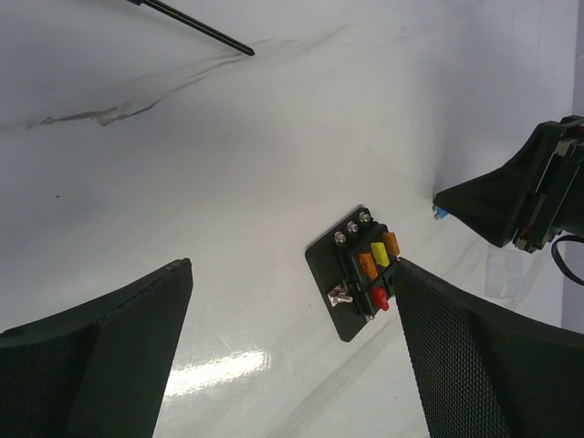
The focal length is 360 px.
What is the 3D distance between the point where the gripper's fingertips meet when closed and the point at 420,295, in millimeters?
58

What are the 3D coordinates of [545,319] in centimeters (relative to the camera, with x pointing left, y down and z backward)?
(-40.6, 15.9, -56.7)

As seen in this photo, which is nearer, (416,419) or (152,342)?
(152,342)

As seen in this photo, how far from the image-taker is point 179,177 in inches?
7.74

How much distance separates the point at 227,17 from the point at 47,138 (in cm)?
12.1

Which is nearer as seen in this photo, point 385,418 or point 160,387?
point 160,387

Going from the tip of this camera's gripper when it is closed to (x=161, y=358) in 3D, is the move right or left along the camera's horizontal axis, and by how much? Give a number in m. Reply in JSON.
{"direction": "left", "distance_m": 0.037}

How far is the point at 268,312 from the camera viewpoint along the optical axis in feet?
0.776

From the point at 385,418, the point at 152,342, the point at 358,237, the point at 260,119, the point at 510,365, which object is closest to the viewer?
the point at 510,365

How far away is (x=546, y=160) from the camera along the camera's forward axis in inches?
9.83

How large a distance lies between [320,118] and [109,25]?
141 millimetres

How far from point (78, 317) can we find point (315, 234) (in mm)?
187

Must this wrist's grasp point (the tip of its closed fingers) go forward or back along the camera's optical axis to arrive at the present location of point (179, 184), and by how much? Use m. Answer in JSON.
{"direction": "forward", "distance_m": 0.047}

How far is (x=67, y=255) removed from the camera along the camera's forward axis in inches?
6.53

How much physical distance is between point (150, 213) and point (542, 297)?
60.9 centimetres

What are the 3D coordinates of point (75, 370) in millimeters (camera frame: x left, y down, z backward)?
(45, 31, -73)

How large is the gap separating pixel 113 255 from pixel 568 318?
74.9 cm

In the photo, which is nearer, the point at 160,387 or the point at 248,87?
the point at 160,387

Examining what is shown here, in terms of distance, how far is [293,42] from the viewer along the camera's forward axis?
0.790ft

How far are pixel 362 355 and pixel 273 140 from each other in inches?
7.48

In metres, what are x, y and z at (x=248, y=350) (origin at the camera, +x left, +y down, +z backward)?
(0.028, 0.083, -0.228)

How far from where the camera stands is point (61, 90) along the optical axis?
0.161 m

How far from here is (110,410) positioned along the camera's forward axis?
8.7 cm

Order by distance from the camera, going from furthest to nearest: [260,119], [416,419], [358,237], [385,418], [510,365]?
[416,419] → [385,418] → [358,237] → [260,119] → [510,365]

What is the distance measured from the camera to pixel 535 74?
501 mm

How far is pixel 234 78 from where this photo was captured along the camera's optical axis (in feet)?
0.705

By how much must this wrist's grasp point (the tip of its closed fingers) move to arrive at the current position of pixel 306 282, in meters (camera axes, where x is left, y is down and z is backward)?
(-0.016, 0.026, -0.106)
